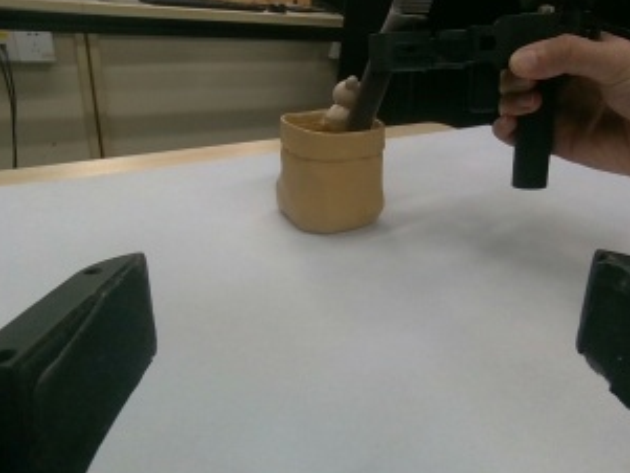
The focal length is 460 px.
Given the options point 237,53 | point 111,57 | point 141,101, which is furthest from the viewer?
point 237,53

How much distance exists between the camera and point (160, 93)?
1.482 meters

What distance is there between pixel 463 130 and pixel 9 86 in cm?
120.7

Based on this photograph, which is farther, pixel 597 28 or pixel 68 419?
pixel 597 28

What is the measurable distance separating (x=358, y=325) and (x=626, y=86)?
198mm

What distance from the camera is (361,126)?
0.340 meters

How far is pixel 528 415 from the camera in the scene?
20.6 centimetres

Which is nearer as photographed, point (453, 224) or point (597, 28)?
point (597, 28)

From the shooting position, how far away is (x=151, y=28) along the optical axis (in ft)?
3.673

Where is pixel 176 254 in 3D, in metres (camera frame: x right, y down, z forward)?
(-0.090, 0.012, 0.299)

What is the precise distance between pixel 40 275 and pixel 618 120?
1.201 feet

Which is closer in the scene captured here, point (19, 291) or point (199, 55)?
point (19, 291)

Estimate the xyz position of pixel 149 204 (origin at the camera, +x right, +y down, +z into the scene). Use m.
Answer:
(-0.130, -0.025, 0.358)

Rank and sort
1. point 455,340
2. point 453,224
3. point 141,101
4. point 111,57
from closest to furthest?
point 455,340 → point 453,224 → point 111,57 → point 141,101

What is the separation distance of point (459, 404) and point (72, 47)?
144.3 centimetres

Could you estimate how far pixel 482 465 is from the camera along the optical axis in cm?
18.2

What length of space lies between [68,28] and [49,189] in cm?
84.7

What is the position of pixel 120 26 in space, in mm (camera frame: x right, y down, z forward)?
(-456, -493, 1070)

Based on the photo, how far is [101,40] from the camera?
52.06 inches

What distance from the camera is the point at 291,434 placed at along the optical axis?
187mm

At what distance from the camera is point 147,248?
0.992ft

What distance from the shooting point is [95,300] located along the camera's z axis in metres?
0.073

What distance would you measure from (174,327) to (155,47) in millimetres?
1402
